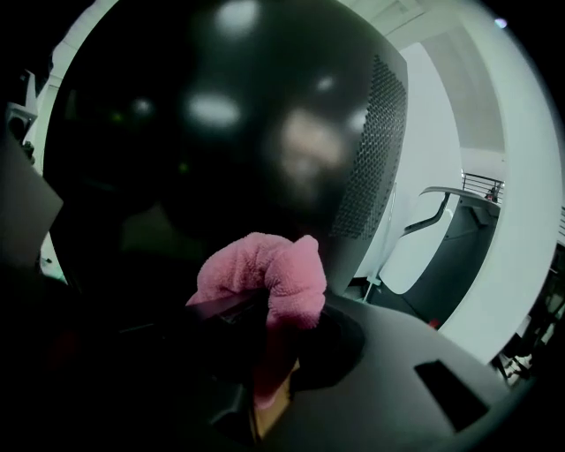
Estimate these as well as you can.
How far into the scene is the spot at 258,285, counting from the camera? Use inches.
4 in.
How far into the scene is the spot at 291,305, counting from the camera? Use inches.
3 in.
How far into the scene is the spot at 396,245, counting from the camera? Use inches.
34 in.
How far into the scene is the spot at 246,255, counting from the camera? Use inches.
4 in.
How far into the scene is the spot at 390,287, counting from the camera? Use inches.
30 in.
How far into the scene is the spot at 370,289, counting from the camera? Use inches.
37 in.
